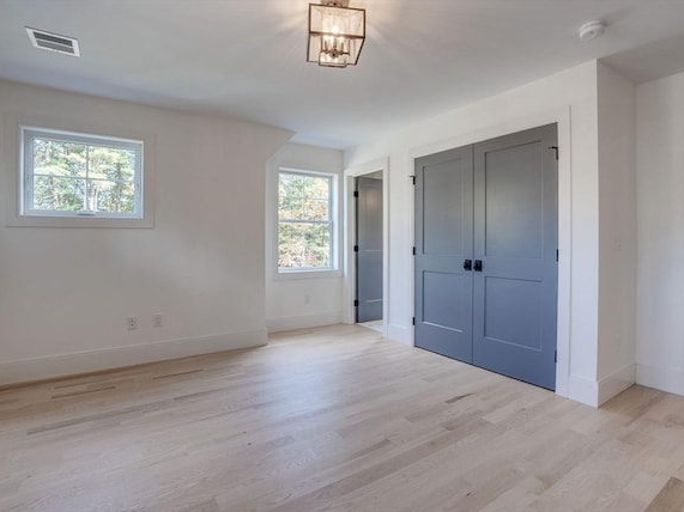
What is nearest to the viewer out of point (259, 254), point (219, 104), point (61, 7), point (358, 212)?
point (61, 7)

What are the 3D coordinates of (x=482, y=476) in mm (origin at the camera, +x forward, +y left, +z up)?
(1797, -686, -1079)

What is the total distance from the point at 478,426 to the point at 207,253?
2.99 meters

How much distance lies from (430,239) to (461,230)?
413mm

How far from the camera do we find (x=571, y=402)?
261cm

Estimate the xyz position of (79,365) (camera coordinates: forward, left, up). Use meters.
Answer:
(3.33, 2.30, -0.96)

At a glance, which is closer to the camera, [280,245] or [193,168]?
[193,168]

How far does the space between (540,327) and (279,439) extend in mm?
2143

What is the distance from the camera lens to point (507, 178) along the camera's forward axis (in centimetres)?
311

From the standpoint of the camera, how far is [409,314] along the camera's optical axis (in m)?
4.16

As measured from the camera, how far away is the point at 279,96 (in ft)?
10.8

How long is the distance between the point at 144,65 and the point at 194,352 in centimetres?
262

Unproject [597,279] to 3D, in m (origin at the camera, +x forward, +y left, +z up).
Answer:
(2.56, -1.79, -0.16)

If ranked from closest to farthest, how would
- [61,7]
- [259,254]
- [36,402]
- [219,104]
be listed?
[61,7] < [36,402] < [219,104] < [259,254]

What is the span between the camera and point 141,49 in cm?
251

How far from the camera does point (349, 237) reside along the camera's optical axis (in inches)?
206

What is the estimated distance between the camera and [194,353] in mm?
3847

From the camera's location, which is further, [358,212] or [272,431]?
[358,212]

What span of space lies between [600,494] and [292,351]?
2.86 meters

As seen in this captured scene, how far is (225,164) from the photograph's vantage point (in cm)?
401

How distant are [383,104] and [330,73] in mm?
773

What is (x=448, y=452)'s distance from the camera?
200cm
